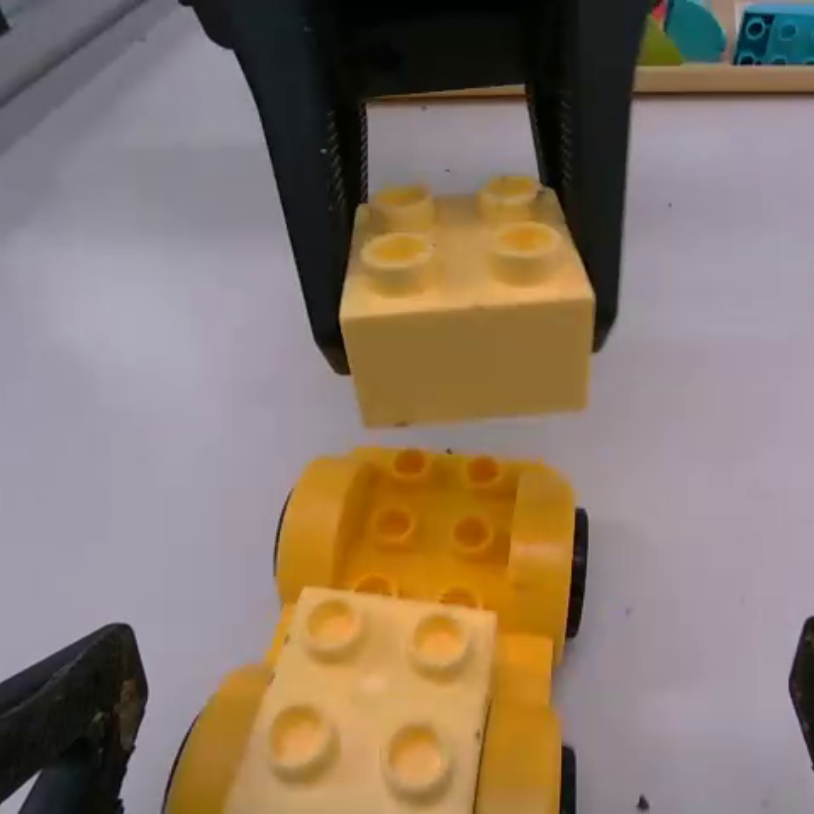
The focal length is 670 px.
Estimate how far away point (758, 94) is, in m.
0.351
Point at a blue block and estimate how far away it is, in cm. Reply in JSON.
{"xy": [780, 33], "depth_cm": 33.9}
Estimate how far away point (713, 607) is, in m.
0.145
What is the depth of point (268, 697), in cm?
9.3
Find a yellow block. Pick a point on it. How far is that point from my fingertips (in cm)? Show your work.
Where the fingertips would meet: at (469, 658), depth: about 9.5 cm
Yellow block: at (412, 524), depth: about 12.8 cm
Ahead = object depth - fingertip depth = 12.8 - 9.5 = 3.3 cm
Right of the fingertips: about -1.1 cm
Down from the fingertips: about -1.4 cm
Straight-line distance = sqrt(ahead^2 + right^2 + down^2) = sqrt(3.3^2 + (-1.1)^2 + (-1.4)^2) = 3.7 cm
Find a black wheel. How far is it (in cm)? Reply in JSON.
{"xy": [577, 584], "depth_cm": 12.8}
